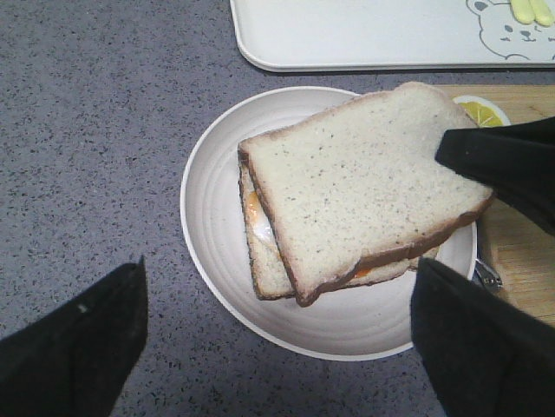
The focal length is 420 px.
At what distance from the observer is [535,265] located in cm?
29.7

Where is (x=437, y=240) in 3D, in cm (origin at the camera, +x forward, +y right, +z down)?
(24.3, 9.1, 2.9)

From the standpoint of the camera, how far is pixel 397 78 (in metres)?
0.390

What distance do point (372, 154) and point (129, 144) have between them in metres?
0.176

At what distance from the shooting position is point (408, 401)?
0.256 metres

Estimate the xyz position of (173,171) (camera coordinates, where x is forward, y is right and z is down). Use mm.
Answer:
(307, -76, -13)

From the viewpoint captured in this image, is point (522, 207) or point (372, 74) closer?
point (522, 207)

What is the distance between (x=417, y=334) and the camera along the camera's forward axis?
102mm

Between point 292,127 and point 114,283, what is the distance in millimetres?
189

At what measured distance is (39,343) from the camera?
0.227 feet

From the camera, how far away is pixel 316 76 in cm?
37.7

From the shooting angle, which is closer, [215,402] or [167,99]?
[215,402]

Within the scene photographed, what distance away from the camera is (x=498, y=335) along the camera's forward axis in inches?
2.95

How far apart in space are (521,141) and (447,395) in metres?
0.188

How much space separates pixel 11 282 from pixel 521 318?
0.882 feet

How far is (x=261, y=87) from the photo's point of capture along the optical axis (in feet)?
1.181

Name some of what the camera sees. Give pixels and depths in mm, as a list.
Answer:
- egg slice (258, 221): 271 mm
- bread (364, 183): 242 mm
- plate (218, 226): 287 mm

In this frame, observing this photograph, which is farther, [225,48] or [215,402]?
[225,48]
